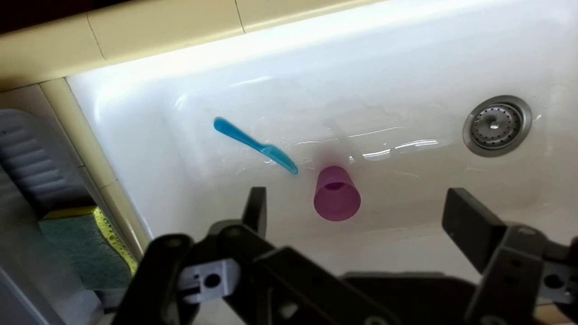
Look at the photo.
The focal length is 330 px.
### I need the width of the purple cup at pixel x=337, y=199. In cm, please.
7.5 centimetres.

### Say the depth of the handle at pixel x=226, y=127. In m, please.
0.578 metres.

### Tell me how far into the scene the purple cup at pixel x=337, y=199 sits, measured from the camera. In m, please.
0.550 metres.

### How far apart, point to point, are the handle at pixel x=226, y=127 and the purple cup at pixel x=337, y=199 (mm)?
229 millimetres.

